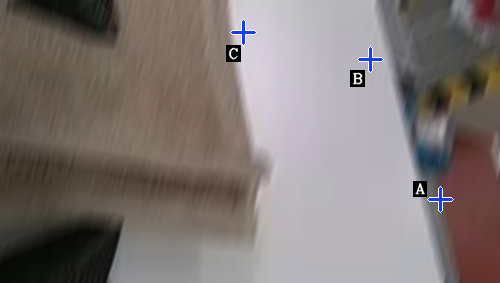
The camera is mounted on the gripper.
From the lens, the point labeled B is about forty centimetres away.
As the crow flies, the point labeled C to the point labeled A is two hundred one centimetres.
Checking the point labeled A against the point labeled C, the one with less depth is the point labeled C.
